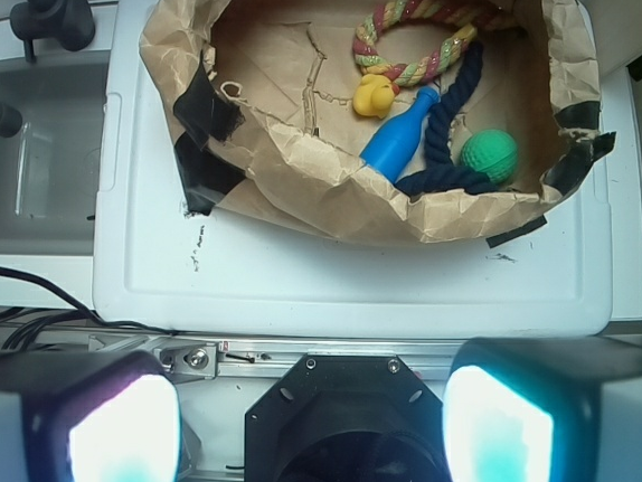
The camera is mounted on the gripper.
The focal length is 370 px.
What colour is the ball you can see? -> The ball is green.
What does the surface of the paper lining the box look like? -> The paper is wrinkled and creased.
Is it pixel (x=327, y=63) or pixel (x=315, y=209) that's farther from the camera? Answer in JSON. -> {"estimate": "pixel (x=327, y=63)"}
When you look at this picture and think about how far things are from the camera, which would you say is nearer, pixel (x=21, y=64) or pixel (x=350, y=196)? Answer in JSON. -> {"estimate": "pixel (x=350, y=196)"}
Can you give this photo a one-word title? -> Toys
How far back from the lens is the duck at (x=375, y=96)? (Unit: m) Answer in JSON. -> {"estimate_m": 0.279}
